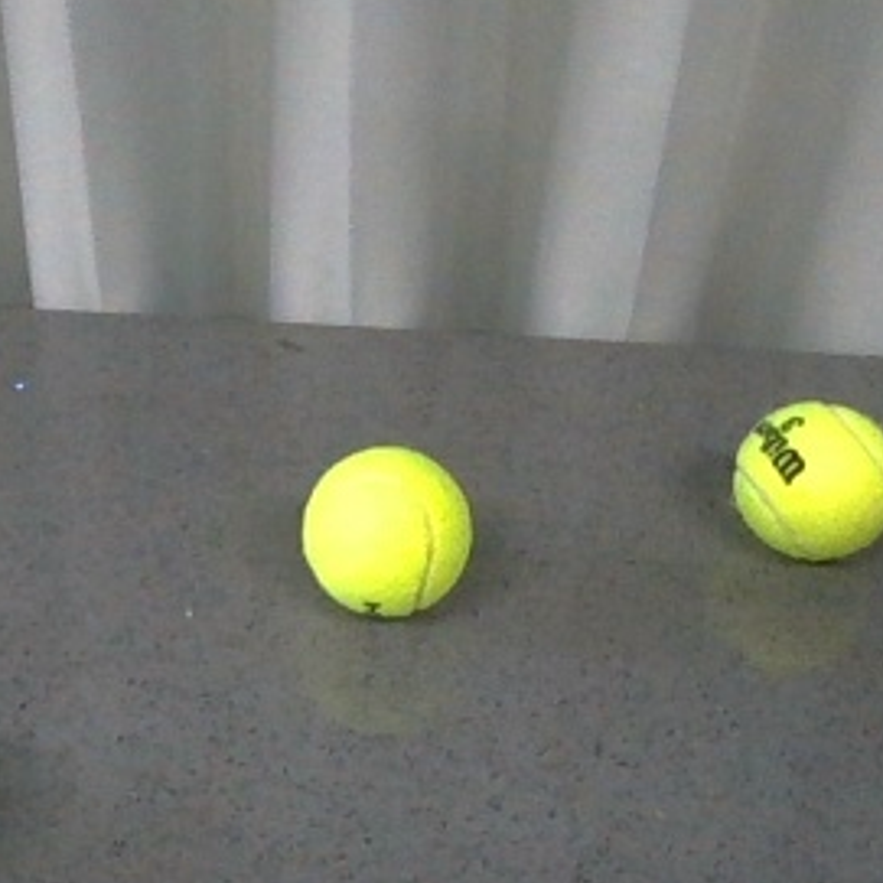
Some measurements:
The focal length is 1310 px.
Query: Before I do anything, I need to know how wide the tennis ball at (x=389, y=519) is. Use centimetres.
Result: 6.5 cm
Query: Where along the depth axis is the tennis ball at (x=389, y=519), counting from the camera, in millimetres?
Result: 497 mm
